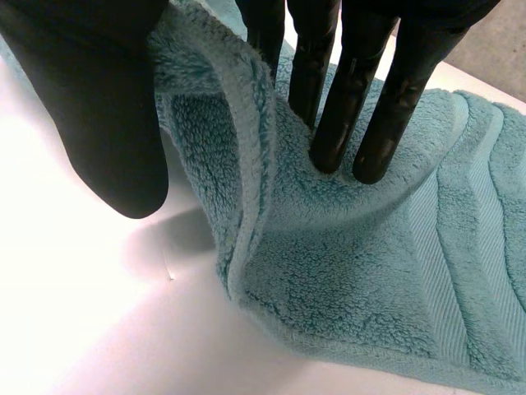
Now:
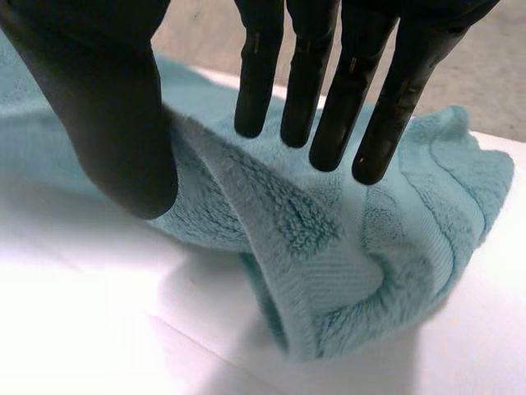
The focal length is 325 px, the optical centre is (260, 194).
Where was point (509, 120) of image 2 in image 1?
out of view
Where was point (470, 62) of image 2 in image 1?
out of view
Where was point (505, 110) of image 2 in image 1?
out of view
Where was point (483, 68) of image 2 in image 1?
out of view
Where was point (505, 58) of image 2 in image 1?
out of view
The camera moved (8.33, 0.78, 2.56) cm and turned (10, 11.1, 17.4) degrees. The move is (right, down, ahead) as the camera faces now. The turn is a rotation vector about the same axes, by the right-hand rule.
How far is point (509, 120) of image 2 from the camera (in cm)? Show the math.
Match in image 1: out of view, so can't triangulate
Depth ~ 48.8 cm
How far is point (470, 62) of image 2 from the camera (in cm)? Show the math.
Match in image 1: out of view, so can't triangulate
Depth ~ 48.5 cm
